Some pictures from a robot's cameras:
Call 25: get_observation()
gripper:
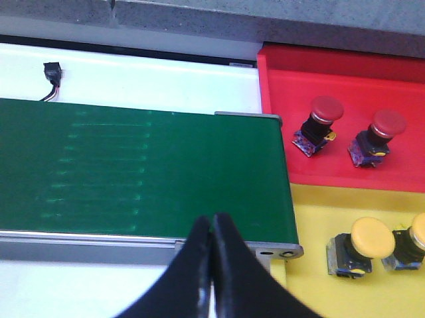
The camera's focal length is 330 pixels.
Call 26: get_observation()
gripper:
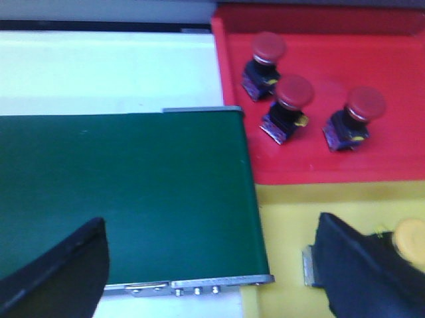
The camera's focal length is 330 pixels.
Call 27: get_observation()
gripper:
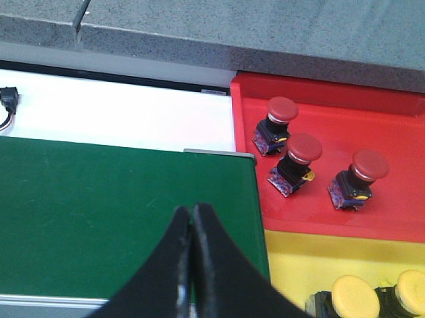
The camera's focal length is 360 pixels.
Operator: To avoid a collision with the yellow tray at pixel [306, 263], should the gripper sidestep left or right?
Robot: Left.
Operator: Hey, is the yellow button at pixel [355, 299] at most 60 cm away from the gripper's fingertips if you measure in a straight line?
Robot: Yes.
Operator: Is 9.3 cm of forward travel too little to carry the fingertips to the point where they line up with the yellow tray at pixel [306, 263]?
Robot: Yes.
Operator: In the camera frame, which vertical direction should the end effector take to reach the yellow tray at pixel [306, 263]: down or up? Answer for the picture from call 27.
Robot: Down.
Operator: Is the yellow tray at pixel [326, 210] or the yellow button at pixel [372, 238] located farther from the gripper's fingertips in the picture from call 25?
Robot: The yellow tray.
